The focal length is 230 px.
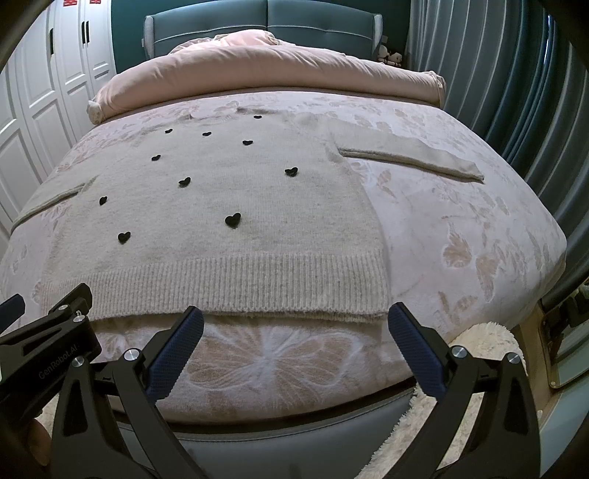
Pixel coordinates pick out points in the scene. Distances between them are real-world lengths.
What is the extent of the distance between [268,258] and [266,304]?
47 millimetres

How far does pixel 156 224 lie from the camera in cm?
24.2

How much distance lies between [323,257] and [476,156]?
0.656m

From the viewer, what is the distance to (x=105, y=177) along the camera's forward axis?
318mm

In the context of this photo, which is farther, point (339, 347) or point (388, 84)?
point (388, 84)

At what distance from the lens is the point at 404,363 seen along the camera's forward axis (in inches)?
6.70

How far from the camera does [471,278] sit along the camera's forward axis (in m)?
0.225

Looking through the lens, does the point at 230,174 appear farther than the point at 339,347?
Yes

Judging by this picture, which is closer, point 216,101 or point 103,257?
point 103,257

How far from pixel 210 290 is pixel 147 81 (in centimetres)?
85.7

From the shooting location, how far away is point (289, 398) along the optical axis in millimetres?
152

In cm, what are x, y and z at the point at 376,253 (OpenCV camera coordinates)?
(8.2, 1.3, 22.2)

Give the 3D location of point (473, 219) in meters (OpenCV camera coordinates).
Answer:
(0.298, -0.035, 0.298)

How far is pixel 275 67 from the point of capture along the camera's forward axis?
643mm

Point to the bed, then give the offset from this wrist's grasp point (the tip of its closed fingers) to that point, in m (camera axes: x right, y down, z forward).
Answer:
[479, 235], offset (0.288, -0.044, 0.145)

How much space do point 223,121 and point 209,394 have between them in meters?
0.515

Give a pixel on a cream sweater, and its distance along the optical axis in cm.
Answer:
(221,221), 24.9 cm

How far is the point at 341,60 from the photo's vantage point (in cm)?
67.2

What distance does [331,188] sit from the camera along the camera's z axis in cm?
29.8
